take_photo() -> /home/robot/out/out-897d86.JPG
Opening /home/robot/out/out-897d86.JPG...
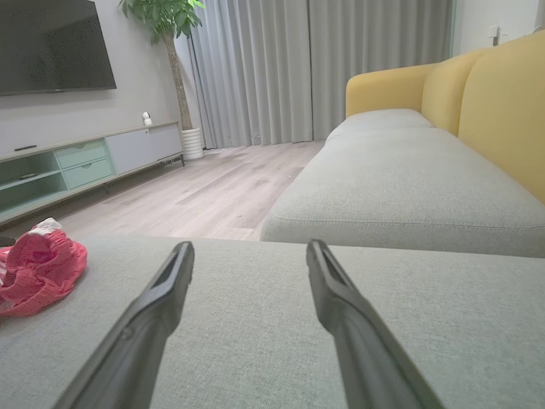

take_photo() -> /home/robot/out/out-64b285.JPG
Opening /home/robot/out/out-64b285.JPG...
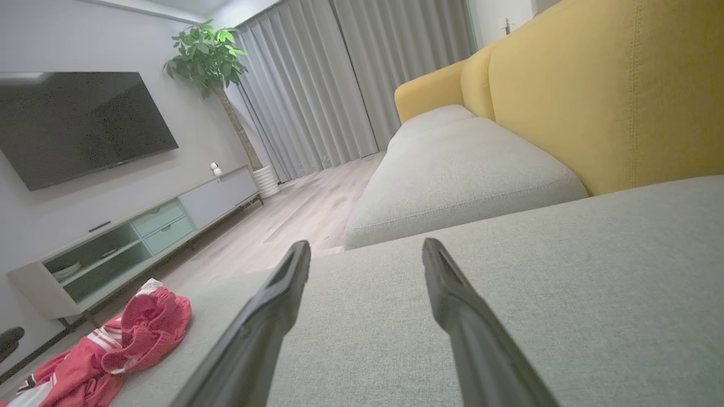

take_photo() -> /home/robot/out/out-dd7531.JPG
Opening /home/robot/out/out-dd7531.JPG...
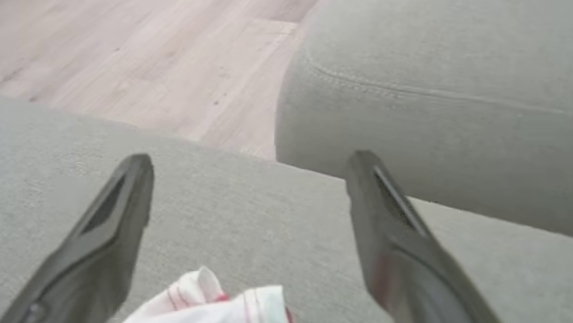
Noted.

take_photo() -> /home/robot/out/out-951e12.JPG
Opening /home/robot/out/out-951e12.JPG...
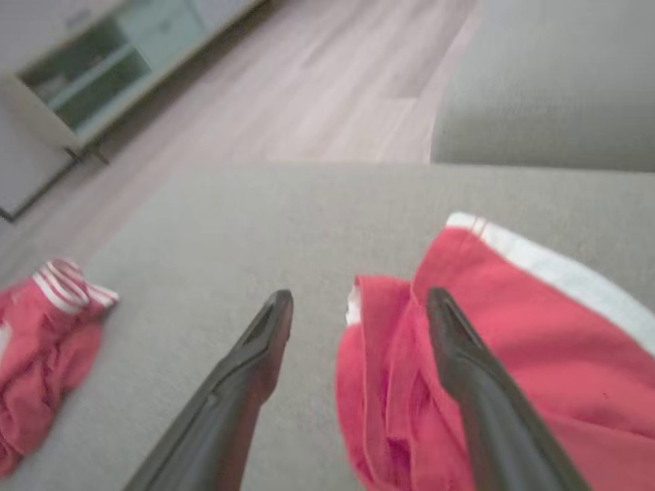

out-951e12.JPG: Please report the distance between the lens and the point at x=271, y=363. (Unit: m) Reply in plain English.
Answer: About 0.087 m.
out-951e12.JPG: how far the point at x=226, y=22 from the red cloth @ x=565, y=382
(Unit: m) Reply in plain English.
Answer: ~2.595 m
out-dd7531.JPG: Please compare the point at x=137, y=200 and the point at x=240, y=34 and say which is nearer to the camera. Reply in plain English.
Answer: The point at x=137, y=200, I think.
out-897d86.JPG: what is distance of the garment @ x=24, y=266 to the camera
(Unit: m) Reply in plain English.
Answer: Estimated at 0.320 m.
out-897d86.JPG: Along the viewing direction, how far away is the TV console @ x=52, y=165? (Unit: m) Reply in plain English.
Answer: Looks like 1.825 m.
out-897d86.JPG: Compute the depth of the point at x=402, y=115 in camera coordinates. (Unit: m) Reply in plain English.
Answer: It's 2.042 m away.
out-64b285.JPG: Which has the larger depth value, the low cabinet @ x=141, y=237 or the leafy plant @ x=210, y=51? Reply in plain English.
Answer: The farther one is the leafy plant.
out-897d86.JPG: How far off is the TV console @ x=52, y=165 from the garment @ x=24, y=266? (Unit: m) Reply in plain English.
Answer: About 1.967 m.
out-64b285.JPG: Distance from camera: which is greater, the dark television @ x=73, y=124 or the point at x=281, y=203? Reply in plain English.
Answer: I'd go with the point at x=281, y=203.
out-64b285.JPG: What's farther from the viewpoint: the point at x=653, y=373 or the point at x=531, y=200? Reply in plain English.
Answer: That would be the point at x=531, y=200.
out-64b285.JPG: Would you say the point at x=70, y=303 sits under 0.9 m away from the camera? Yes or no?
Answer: No
